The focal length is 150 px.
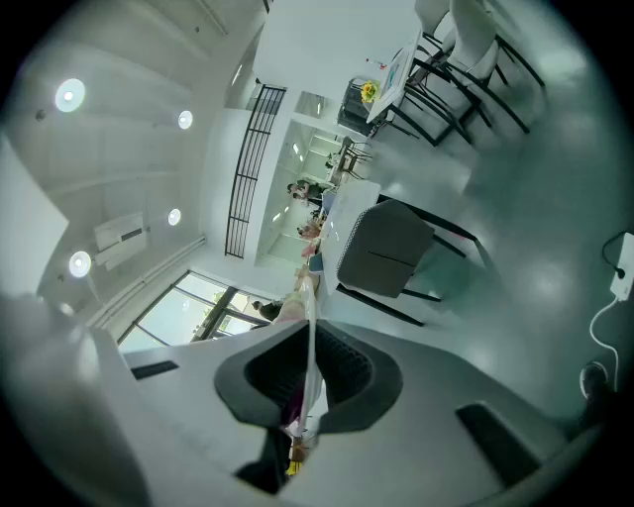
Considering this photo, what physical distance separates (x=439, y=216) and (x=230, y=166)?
18.549ft

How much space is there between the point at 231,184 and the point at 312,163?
17.261ft

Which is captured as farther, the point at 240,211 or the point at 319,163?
the point at 319,163

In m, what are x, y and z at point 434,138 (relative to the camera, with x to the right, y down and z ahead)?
(1.203, -1.136, 1.074)

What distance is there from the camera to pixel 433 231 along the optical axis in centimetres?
57.9

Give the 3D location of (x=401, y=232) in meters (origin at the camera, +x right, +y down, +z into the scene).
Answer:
(0.332, -0.067, 0.535)

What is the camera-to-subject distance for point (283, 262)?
21.380ft

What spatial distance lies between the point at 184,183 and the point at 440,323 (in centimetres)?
647.4

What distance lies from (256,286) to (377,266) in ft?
16.467

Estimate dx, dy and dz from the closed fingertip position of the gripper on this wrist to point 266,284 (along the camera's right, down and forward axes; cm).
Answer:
(-174.3, 120.1, 500.7)

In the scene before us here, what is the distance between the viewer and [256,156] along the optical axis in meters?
4.201

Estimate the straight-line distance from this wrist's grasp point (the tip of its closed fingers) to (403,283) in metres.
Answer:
0.715

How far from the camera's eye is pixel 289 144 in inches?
178.87

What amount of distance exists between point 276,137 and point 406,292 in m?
5.045

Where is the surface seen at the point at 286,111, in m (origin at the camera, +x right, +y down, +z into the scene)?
(-0.873, -4.107, 3.474)

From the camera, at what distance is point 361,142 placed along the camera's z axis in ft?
12.578

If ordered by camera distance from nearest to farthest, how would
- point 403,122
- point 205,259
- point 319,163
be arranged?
point 403,122 < point 205,259 < point 319,163

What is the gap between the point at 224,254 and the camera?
550.0cm

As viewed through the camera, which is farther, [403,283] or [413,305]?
[413,305]

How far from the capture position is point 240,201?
4.799m

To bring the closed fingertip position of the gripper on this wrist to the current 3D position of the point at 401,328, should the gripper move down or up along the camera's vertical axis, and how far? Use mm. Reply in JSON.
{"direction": "down", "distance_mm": 598}

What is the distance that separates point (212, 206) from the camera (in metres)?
4.813

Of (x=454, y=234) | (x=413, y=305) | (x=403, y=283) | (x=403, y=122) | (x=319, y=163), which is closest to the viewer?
(x=403, y=283)

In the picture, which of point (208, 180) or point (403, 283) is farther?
point (208, 180)

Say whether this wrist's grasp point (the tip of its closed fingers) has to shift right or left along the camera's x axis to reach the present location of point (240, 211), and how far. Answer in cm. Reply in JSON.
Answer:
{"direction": "left", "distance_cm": 271.1}

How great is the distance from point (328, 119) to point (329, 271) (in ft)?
27.153

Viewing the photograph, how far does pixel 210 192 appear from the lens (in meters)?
4.593
